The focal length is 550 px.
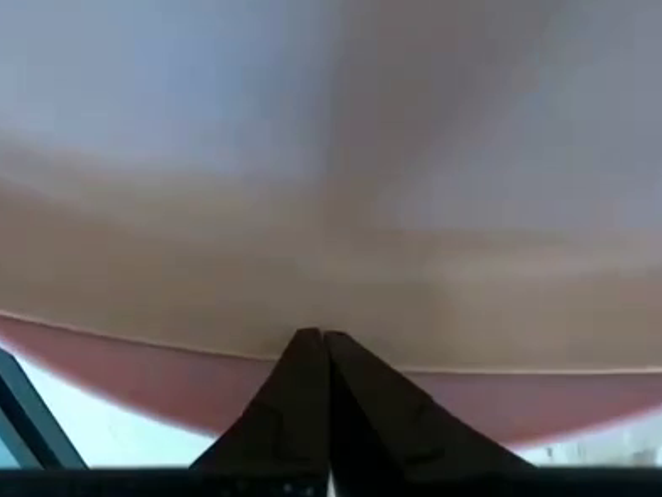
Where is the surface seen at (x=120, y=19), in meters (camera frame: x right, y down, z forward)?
(-0.043, -0.047, 0.108)

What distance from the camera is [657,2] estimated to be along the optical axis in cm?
10.8

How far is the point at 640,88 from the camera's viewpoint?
11.5 cm

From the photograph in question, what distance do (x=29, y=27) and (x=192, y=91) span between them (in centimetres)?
3.5

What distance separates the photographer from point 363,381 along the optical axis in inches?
3.22

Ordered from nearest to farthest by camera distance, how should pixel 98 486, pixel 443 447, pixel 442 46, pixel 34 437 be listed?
1. pixel 98 486
2. pixel 443 447
3. pixel 442 46
4. pixel 34 437

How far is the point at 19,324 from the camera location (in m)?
0.11

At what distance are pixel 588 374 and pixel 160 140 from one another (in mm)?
104

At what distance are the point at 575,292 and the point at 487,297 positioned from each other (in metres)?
0.02

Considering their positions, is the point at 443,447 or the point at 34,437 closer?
the point at 443,447

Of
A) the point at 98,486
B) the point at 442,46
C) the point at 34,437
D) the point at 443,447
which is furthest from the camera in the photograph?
the point at 34,437

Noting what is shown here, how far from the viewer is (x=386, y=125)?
0.384 ft

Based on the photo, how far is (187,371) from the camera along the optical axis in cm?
11.5

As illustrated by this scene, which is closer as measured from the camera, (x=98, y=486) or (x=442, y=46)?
(x=98, y=486)

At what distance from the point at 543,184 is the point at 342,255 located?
45mm

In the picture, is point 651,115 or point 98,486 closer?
point 98,486

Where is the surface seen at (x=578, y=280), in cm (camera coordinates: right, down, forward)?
(5.3, 0.7, 12.4)

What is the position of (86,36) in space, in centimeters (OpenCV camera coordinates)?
(-5.0, -4.4, 10.9)

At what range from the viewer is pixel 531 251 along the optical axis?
0.408 feet

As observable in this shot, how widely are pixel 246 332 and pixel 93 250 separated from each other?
3.8 centimetres

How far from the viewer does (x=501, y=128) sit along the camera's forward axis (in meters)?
0.12

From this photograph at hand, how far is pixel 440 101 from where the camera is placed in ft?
0.38
